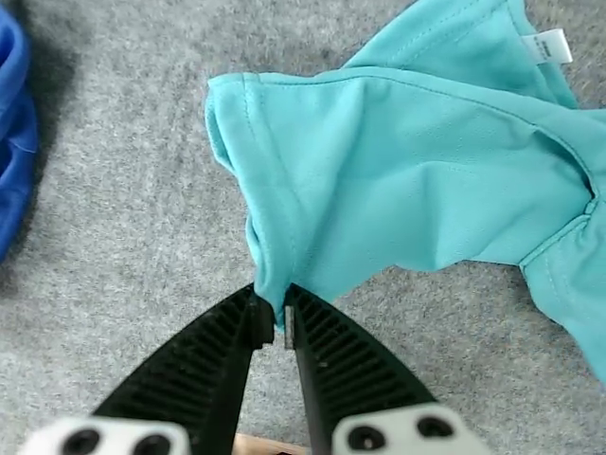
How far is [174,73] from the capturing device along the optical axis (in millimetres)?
178

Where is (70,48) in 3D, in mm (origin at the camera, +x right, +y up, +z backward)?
(-89, 70, -174)

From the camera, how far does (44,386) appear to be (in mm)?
256

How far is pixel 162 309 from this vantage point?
0.231 m

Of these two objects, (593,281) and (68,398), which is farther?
(68,398)

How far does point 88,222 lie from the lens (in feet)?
0.686

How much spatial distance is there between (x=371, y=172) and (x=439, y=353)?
0.438 feet

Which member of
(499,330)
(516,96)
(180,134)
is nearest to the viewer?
(516,96)

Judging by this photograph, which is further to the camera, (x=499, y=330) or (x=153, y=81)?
(x=499, y=330)

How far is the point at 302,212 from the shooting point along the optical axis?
15.5cm

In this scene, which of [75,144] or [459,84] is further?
[75,144]

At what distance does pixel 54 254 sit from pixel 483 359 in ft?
0.785

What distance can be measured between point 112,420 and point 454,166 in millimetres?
141

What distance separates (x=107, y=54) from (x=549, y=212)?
0.620 ft

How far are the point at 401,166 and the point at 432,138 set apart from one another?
0.015 m

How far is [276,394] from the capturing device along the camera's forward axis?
0.258 metres

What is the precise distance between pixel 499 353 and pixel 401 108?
165 mm

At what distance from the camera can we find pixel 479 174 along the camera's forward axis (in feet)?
0.545

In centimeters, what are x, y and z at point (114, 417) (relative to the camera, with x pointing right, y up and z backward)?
(-3.2, -3.5, -7.8)

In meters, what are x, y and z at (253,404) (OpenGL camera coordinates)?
(-0.023, -0.110, -0.261)

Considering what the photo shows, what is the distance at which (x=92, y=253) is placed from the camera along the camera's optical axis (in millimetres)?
217

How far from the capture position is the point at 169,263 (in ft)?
0.719

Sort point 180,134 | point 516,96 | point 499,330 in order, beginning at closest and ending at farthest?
point 516,96 < point 180,134 < point 499,330
